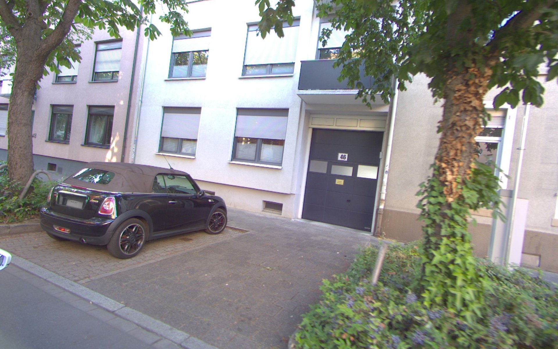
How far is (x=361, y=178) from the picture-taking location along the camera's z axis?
9.12 meters

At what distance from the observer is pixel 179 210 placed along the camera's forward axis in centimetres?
546

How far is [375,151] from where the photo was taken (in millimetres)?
8995

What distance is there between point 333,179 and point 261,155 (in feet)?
8.63

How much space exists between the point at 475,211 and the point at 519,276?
7.58ft

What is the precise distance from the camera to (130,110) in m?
12.7

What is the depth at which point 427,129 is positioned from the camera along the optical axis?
7.84 meters

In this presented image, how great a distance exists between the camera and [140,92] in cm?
1232

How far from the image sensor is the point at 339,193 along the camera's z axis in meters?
9.40

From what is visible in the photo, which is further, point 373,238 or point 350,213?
point 350,213

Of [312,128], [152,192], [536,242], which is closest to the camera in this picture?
[152,192]

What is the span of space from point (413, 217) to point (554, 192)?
3.03 m

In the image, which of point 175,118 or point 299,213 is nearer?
point 299,213

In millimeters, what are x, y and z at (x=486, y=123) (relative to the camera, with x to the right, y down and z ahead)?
(1897, -523, 2632)

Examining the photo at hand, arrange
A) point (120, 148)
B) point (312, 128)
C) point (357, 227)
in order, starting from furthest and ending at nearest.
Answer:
point (120, 148) > point (312, 128) > point (357, 227)

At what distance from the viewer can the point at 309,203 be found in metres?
9.82

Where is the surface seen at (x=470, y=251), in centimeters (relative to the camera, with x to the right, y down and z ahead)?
(161, 56, 243)

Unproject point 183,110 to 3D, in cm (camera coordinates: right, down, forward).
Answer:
(-389, -279, 1155)

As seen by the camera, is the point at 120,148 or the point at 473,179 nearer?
the point at 473,179

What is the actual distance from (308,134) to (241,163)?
259 cm

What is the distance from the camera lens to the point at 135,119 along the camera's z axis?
1256cm

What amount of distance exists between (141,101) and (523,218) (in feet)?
43.4

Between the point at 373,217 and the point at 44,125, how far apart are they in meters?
17.5
